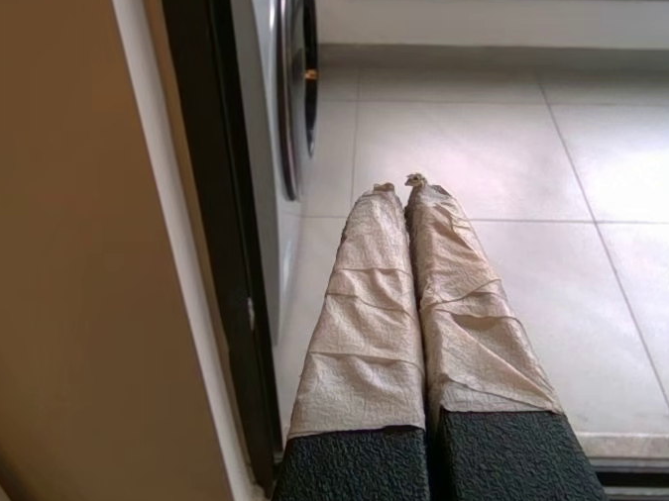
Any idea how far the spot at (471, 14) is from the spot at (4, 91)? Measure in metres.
2.1
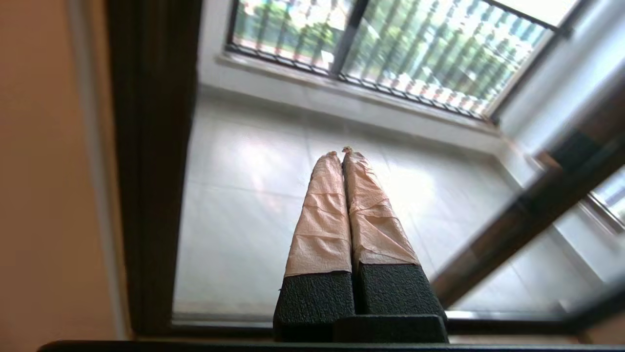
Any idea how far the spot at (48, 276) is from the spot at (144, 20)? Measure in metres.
0.5
